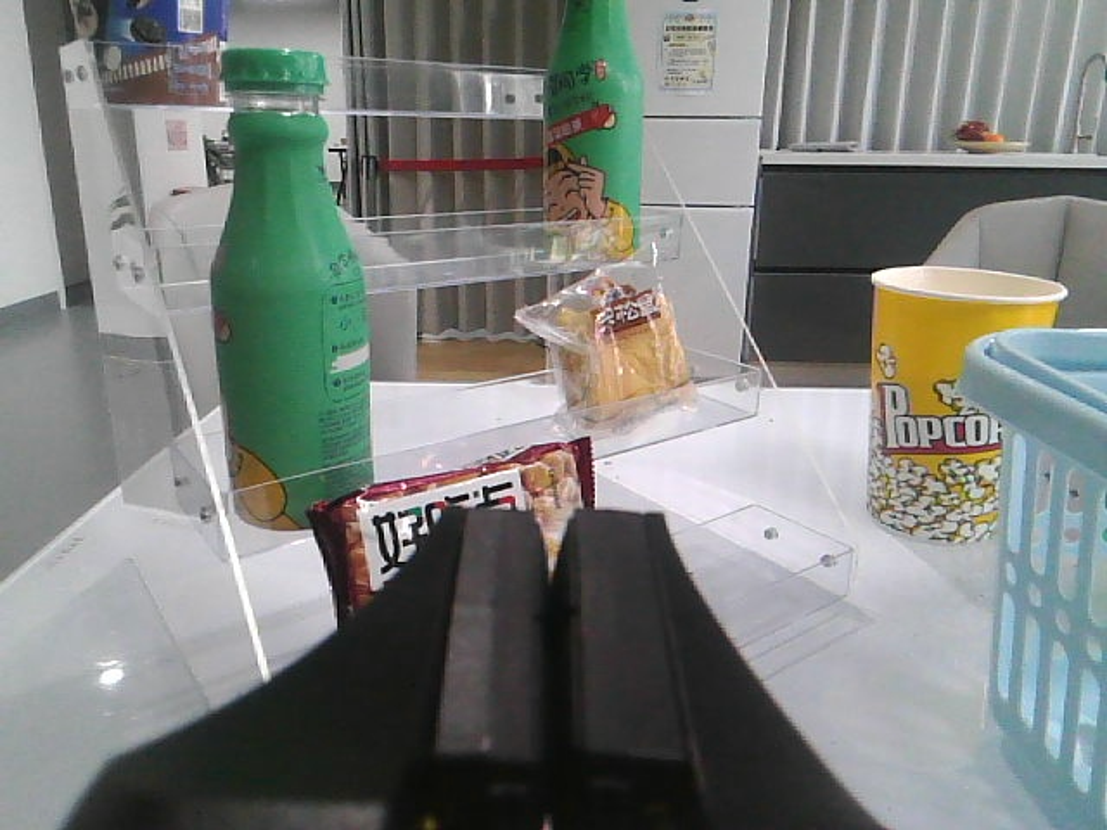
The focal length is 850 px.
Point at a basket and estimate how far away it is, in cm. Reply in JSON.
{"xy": [1040, 379], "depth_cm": 32.2}
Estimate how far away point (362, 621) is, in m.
0.09
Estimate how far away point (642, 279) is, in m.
0.51
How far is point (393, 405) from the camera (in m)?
0.86
